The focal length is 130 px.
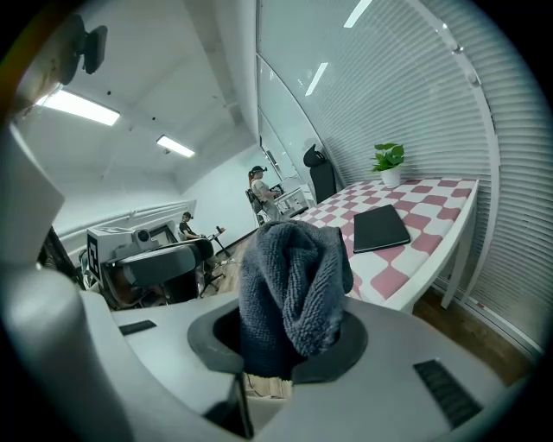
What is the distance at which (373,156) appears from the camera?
664 millimetres

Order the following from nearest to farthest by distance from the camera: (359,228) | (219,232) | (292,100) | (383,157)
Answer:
1. (359,228)
2. (383,157)
3. (292,100)
4. (219,232)

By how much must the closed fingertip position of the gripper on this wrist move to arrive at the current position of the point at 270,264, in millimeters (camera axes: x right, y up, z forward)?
(3, 31, -42)

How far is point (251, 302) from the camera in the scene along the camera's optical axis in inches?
2.48

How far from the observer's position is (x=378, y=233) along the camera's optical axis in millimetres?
320

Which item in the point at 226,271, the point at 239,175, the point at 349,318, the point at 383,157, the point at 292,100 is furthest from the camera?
the point at 239,175

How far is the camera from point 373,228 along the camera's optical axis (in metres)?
0.350

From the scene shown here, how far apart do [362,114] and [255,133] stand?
3.505m

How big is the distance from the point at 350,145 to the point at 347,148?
4.0cm

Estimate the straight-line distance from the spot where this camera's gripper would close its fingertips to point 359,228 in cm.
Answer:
40.2

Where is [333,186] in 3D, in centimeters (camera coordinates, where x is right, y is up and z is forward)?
(47.6, 28.9, 103.2)

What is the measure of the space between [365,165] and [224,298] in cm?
105.5

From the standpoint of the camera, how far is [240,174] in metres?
3.895

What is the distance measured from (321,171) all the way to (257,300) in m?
1.284

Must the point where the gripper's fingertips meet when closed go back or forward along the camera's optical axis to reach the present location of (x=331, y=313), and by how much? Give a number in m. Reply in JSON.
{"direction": "back", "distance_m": 0.049}

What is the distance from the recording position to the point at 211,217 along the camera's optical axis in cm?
396.0

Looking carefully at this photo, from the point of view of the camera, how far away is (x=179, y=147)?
2245 mm

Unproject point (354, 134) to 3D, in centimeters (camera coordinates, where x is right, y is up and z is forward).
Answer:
(51.0, 57.6, 69.4)

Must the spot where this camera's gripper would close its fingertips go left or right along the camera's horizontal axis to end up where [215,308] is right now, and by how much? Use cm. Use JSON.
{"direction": "left", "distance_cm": 2.9}

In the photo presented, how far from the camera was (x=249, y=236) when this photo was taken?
4.222m

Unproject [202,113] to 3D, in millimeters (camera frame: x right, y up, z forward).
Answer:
(-1780, 2552, 2301)

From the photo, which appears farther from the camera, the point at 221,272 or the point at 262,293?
the point at 221,272

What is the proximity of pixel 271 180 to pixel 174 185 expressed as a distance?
329.1cm

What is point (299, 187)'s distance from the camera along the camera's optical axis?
2.206 metres

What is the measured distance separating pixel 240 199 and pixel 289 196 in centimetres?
224.6

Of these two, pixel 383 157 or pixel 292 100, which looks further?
pixel 292 100

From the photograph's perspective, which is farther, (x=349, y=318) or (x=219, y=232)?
(x=219, y=232)
